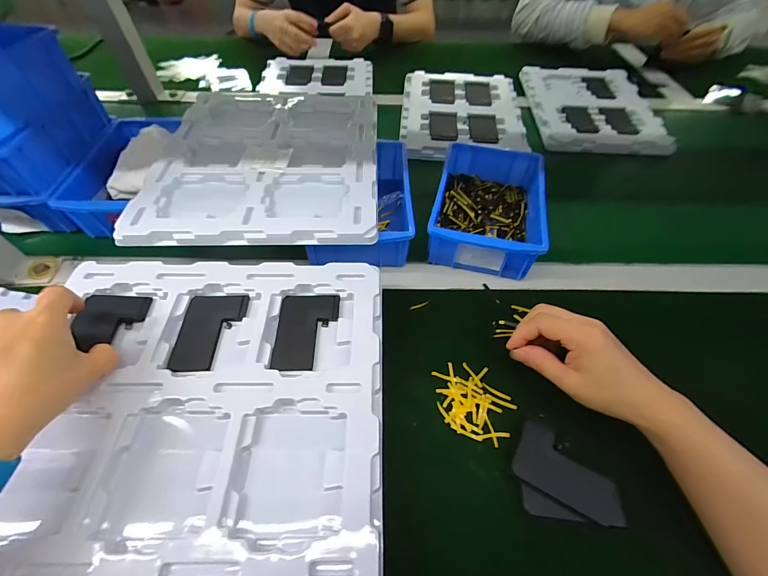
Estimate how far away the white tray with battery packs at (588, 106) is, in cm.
71.6
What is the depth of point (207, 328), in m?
0.331
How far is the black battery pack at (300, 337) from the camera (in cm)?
33.7
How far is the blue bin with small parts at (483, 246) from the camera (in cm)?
48.0
